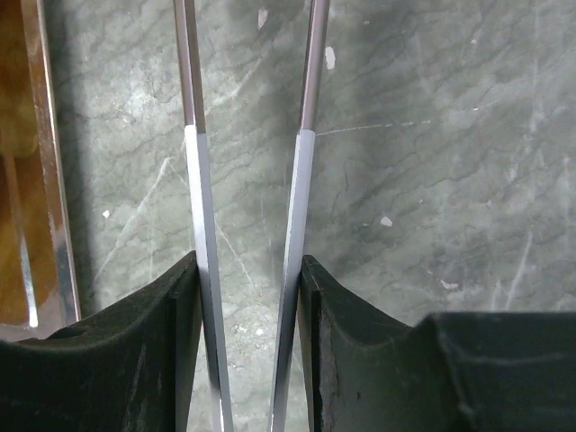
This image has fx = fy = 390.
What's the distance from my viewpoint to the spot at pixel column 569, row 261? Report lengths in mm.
146 mm
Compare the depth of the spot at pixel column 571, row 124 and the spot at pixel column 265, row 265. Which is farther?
the spot at pixel column 265, row 265
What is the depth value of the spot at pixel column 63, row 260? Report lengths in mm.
201 mm
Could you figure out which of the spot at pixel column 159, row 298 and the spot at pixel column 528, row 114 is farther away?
the spot at pixel column 528, row 114
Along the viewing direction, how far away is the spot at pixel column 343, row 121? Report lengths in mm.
154 mm
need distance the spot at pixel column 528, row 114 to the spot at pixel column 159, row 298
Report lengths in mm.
136 mm
